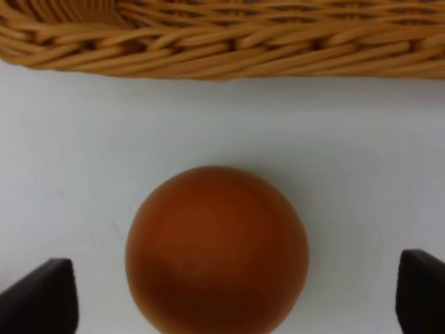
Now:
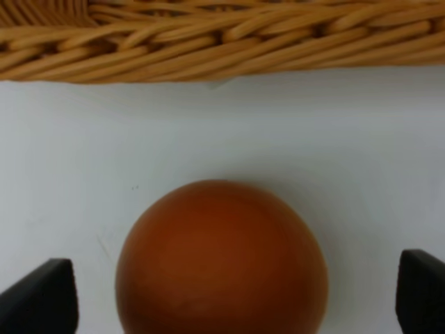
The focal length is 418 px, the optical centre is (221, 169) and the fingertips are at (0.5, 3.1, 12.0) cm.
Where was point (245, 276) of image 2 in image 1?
[235, 245]
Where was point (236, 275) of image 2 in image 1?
[227, 244]
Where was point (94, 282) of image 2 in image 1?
[104, 253]
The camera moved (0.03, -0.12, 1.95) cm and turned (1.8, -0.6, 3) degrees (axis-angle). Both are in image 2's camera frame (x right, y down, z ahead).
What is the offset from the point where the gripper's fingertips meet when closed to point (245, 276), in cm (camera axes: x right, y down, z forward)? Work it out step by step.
In image 1: (235, 245)
Lens distortion: small
Corrected for the turn = (235, 245) rotated by (-1.8, 0.6, -3) degrees = (244, 258)
Parallax in y = 258 − 276 = -18 px
Pixels from centre = 258 − 169 = 89 px
Depth = (focal length × move down − pixels from centre × move ahead) / parallax = (418 × (-0.12) − 89 × 1.95) / (-18) = (-50.16 − 173.55) / (-18) = -223.71 / (-18) = 12.4 cm
Right of the camera = (x − centre x) × depth / focal length = (245 − 221) × 12.4 / 418 = 0.7 cm
Down from the camera = (y − centre y) × depth / focal length = (276 − 169) × 12.4 / 418 = 3.2 cm
From the fingertips = (right, down, depth) − fingertips = (0.7, 3.2, 12.4) − (0.5, 3.1, 12.0) = (0.2, 0.1, 0.4) cm
Between the fingers? yes
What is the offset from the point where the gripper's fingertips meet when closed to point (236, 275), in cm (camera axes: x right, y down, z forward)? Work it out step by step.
In image 1: (227, 244)
Lens distortion: small
Corrected for the turn = (227, 244) rotated by (-1.8, 0.6, -3) degrees = (236, 257)
Parallax in y = 257 − 275 = -18 px
Pixels from centre = 257 − 169 = 88 px
Depth = (focal length × move down − pixels from centre × move ahead) / parallax = (418 × (-0.12) − 88 × 1.95) / (-18) = (-50.16 − 171.6) / (-18) = -221.76 / (-18) = 12.3 cm
Right of the camera = (x − centre x) × depth / focal length = (236 − 221) × 12.3 / 418 = 0.4 cm
Down from the camera = (y − centre y) × depth / focal length = (275 − 169) × 12.3 / 418 = 3.1 cm
From the fingertips = (right, down, depth) − fingertips = (0.4, 3.1, 12.3) − (0.5, 3.1, 12.0) = (-0.1, 0.0, 0.3) cm
Between the fingers? yes
